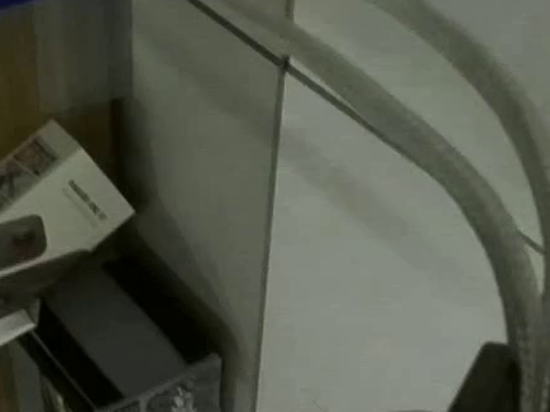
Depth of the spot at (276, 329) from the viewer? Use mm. The depth is 891 mm.
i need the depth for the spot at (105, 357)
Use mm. Roughly 933 mm from the viewpoint.
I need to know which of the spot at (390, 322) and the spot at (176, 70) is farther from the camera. Probably the spot at (176, 70).
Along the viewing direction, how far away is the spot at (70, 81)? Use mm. The spot at (70, 81) sits about 922 mm away.
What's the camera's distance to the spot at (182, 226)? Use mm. 973 mm from the camera.
